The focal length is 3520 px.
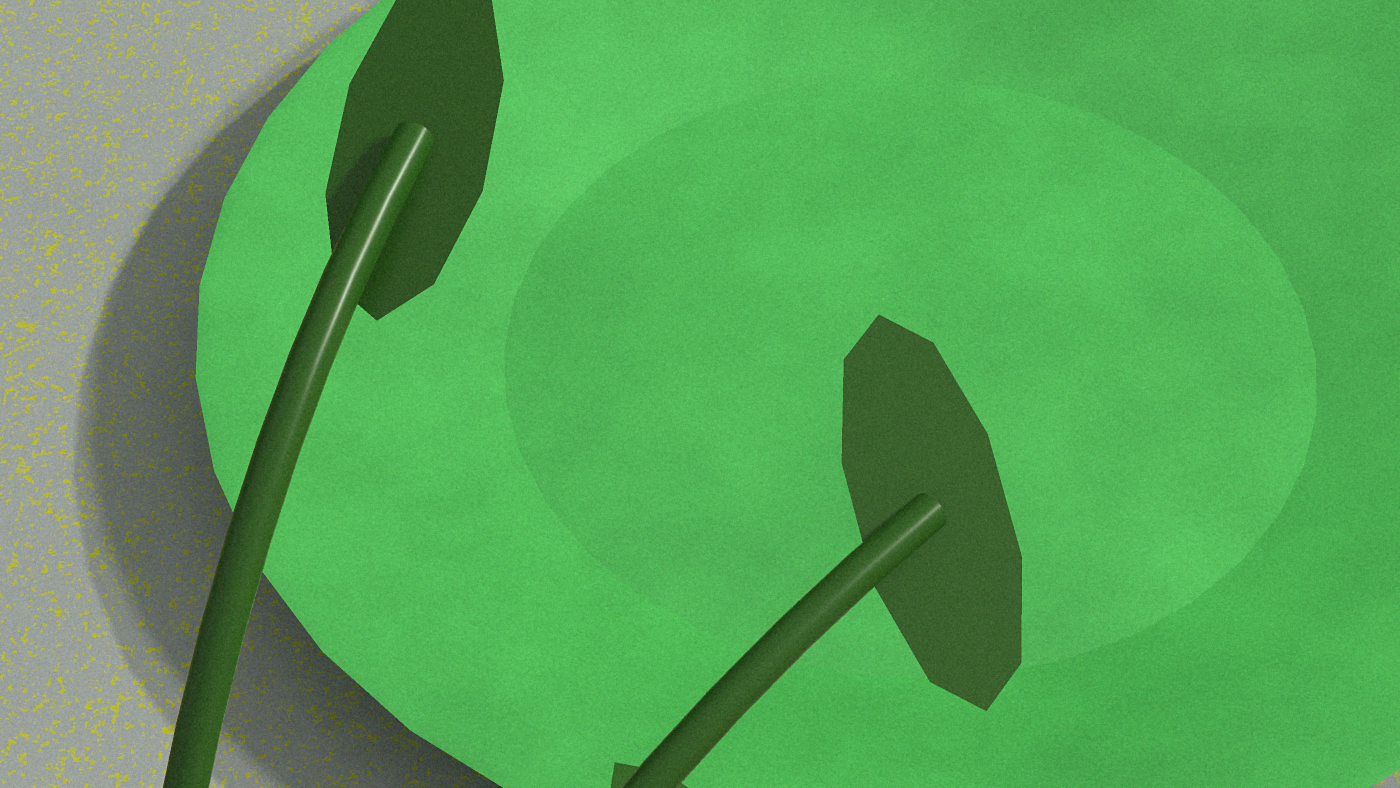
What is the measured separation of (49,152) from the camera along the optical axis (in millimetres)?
717

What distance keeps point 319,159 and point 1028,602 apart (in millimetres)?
168

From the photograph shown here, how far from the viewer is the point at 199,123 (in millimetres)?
723

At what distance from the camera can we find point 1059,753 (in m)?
0.60

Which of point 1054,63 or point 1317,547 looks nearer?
point 1317,547

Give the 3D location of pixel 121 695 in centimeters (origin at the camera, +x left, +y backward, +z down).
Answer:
(10.3, -62.5, 5.4)

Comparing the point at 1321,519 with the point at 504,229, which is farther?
the point at 504,229

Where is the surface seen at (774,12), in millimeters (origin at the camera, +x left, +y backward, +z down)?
(-15, -730, -79)

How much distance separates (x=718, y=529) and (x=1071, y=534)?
6.5 centimetres

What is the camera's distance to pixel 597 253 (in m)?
0.69

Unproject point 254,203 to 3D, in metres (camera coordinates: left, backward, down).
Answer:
(0.086, -0.679, -0.037)

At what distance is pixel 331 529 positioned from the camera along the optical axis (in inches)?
24.75

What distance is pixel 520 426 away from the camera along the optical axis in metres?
0.66

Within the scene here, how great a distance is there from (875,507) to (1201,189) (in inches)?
14.65

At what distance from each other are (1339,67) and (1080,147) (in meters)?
0.06

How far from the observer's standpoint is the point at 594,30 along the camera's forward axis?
723 mm

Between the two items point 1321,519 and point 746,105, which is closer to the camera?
point 1321,519

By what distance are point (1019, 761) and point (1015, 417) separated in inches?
3.36

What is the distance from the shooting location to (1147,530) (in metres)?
0.64

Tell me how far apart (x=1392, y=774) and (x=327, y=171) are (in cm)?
23.5

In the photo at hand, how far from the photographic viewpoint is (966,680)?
33.9 cm
